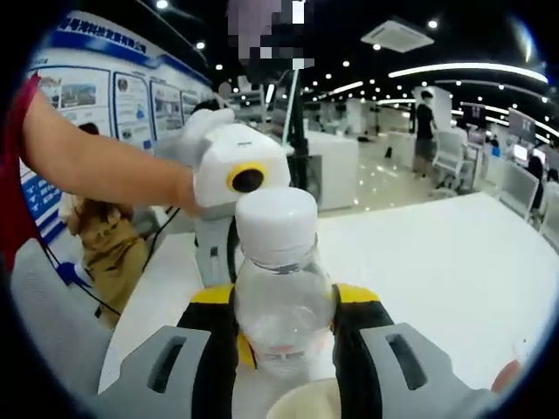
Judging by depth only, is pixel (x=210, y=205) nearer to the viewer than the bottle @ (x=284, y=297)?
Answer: No.
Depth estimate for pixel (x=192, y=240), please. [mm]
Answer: 362
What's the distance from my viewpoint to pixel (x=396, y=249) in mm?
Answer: 288
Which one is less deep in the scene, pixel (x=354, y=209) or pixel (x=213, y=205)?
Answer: pixel (x=213, y=205)
